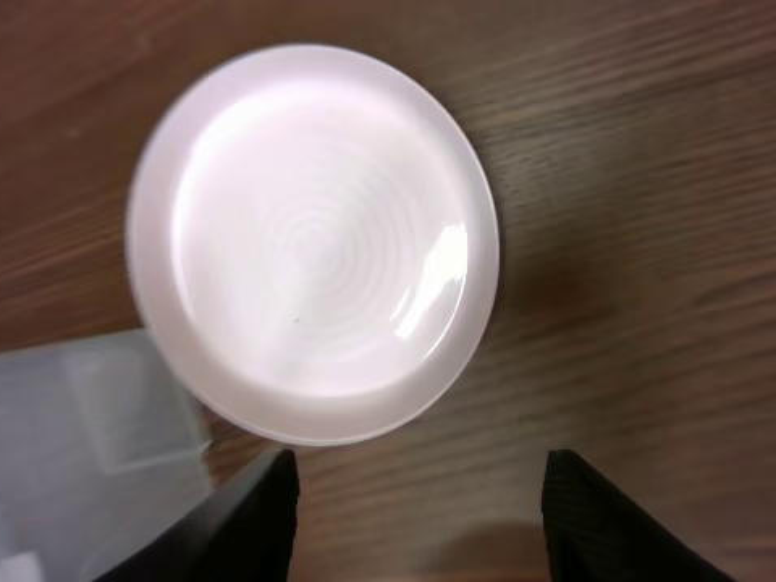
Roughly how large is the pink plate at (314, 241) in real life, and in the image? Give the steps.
Physical span ~ 19.3 cm
Edges: (223, 64), (403, 425)
Span in pixels = sqrt((403 - 223)**2 + (425 - 64)**2) = 403 px
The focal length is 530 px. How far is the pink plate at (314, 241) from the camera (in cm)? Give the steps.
Distance = focal length * physical span / span in pixels = 530 * 19.3 / 403 = 25.4 cm
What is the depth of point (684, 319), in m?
0.231
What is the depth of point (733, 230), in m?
0.222
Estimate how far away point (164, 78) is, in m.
0.272
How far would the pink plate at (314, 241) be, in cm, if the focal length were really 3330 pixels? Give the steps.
Distance = focal length * physical span / span in pixels = 3330 * 19.3 / 403 = 159.5 cm
